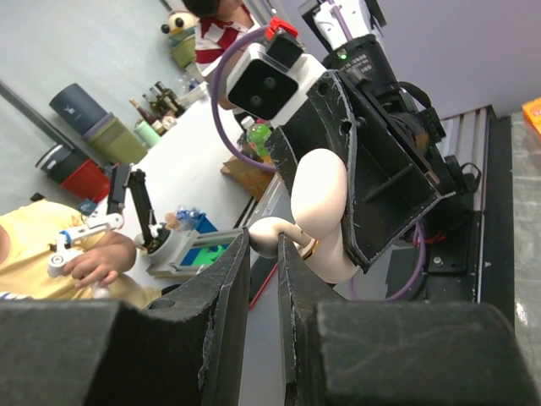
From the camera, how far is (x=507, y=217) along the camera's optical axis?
0.48 m

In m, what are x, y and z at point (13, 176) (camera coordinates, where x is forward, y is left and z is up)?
(1.928, 1.544, 0.147)

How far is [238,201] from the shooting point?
109.26 inches

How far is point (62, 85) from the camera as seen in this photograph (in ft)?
7.07

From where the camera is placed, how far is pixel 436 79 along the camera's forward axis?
66.7cm

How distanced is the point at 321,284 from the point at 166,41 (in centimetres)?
312.2

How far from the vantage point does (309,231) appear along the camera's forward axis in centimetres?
13.3

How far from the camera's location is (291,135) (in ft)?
0.75

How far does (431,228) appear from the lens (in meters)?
0.51

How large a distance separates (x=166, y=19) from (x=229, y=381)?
324.3cm

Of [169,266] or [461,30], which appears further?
[169,266]

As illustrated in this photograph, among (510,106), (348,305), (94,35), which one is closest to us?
(348,305)

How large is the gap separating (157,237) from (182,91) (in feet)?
6.99

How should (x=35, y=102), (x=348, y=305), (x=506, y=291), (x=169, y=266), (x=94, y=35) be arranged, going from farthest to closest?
(x=94, y=35)
(x=35, y=102)
(x=169, y=266)
(x=506, y=291)
(x=348, y=305)

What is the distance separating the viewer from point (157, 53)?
2.68m

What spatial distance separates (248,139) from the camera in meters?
0.84

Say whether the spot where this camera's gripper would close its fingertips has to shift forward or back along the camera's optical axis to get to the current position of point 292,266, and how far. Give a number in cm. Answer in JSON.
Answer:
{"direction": "back", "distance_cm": 4.6}

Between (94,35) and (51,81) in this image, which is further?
(94,35)

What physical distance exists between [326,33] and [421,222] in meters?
0.31

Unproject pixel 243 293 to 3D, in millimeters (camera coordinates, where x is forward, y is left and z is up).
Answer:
(111, 11, -31)

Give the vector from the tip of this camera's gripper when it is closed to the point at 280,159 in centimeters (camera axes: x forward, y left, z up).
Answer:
(7.8, -0.8, 4.7)

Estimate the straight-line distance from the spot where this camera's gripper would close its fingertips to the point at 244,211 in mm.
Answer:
2693

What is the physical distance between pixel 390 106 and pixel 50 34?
2.63 meters

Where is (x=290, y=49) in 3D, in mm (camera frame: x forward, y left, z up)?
(229, -9, 105)

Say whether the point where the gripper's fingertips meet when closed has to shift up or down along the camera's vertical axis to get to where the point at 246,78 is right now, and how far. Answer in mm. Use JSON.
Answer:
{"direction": "up", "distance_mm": 104}

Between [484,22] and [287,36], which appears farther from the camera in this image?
[484,22]

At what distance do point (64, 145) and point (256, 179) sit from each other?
1299 millimetres
